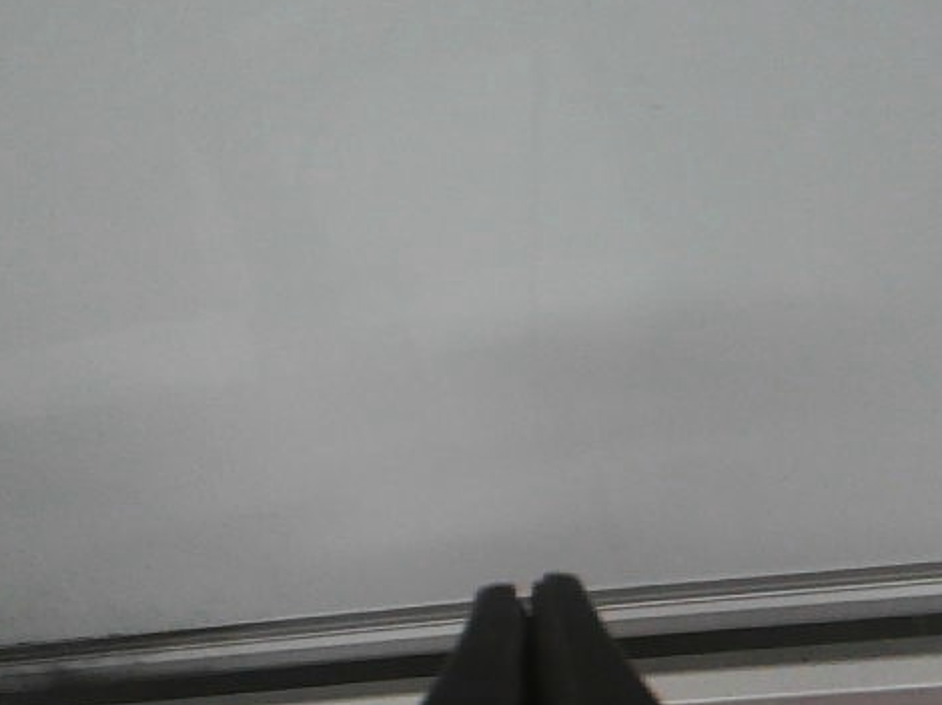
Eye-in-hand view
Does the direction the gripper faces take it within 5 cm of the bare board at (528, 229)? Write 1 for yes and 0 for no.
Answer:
1
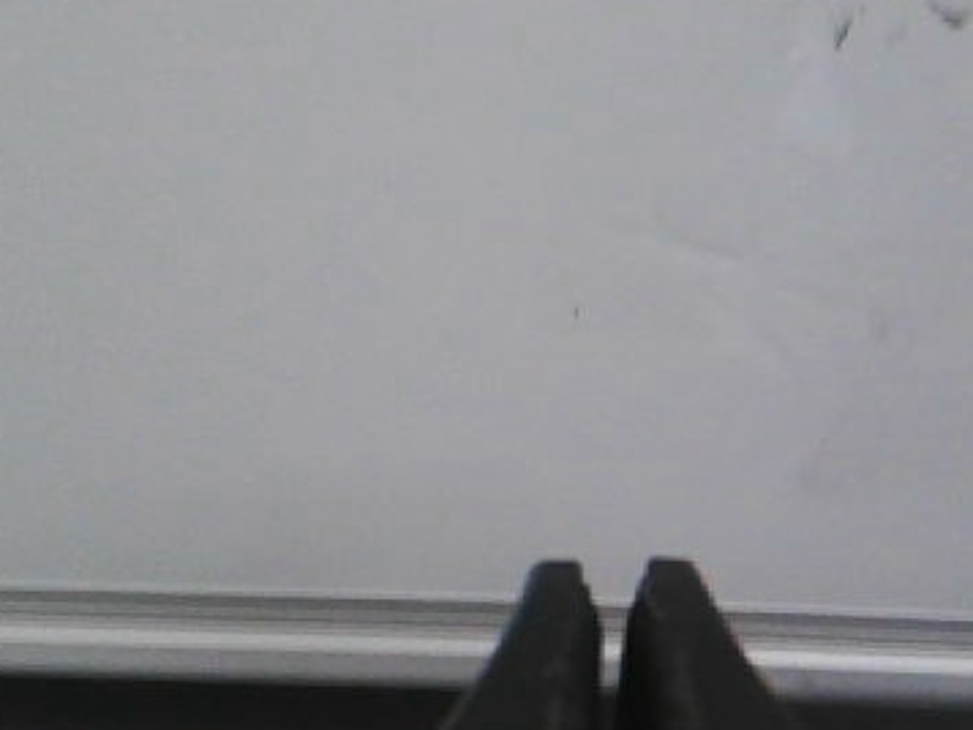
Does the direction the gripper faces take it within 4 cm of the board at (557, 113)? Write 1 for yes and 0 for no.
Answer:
1
